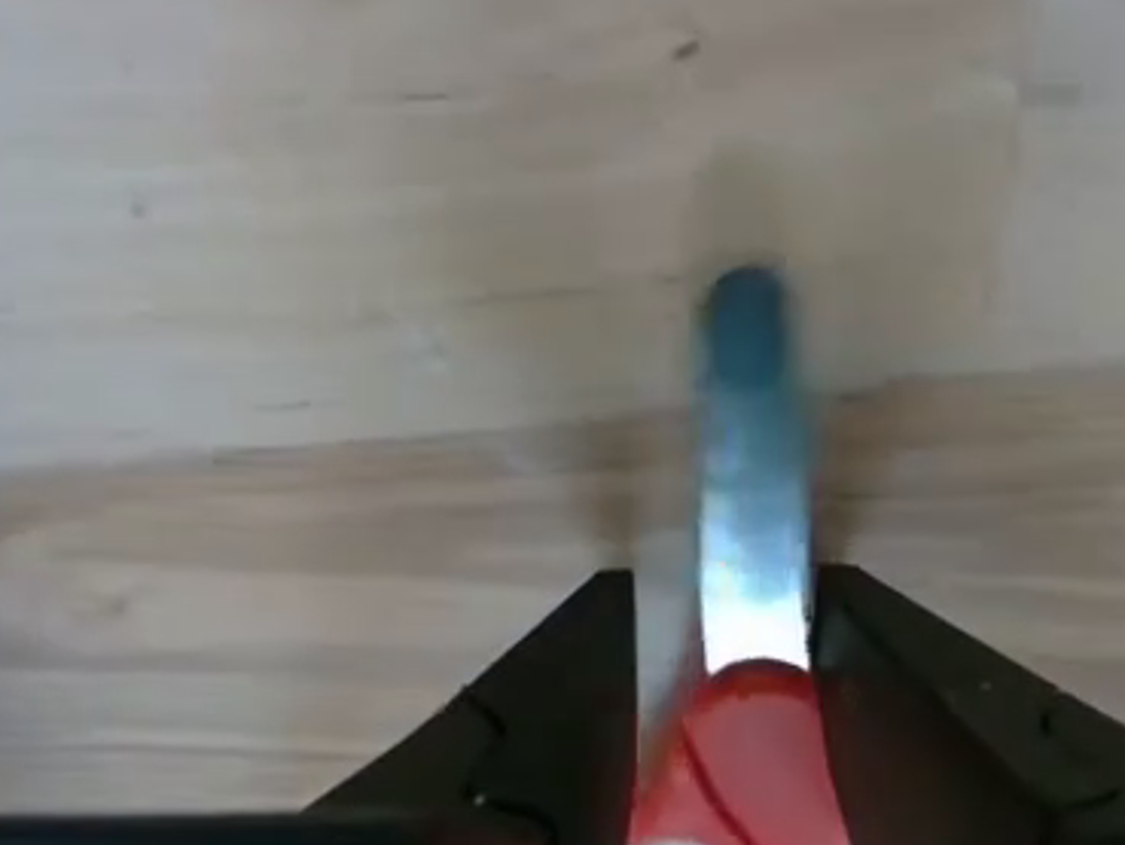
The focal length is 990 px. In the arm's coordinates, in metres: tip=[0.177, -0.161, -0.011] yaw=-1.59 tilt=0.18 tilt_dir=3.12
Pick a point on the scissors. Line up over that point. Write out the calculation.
Scissors: pixel (739, 770)
Spot straight below the gripper: (737, 615)
Error right in the picture ≈ 0.000 m
Error up in the picture ≈ -0.015 m
Picture right, in the arm's axes = (cos(yaw), sin(yaw)) = (cos(-1.59), sin(-1.59)) = (-0.019, -1.000)
Picture up, in the arm's axes = (-sin(yaw), cos(yaw)) = (1.000, -0.019)
Move = error right · picture right + error up · picture up = 0.000 · (-0.019, -1.000) + (-0.015) · (1.000, -0.019) = (-0.015, 0.000) m
Goal = tip + move = (0.177, -0.161) + (-0.015, 0.000) = (0.162, -0.161) m
Distance to move = √((-0.015)² + 0.000²) = 0.015 m
Lined up before moving (within 0.02 m)? 0.015 < 0.02, so yes
